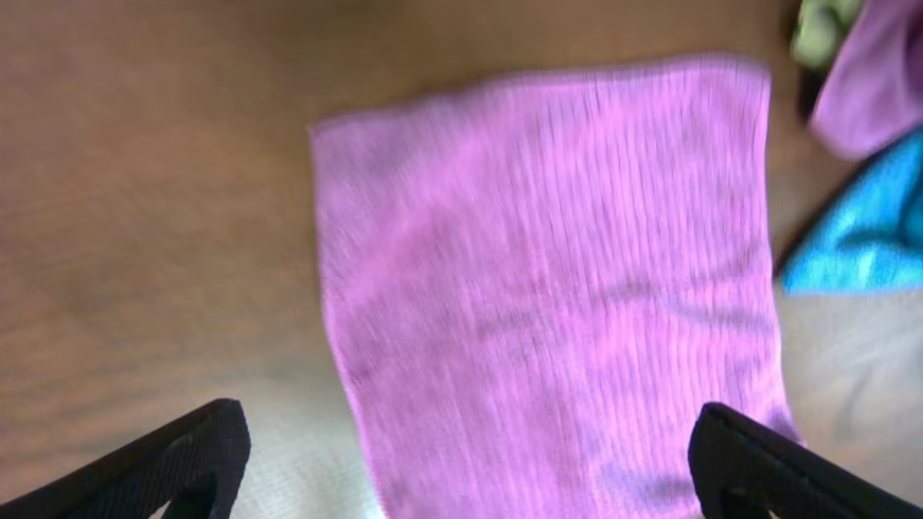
### How far left or right should I steer the arm to line up with the blue cloth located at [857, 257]? Round it.
It's 0.27 meters to the right.

### Is the blue cloth beyond where the jaws end up after a 0.1 meters advance along their pointing direction? Answer yes or no.
Yes.

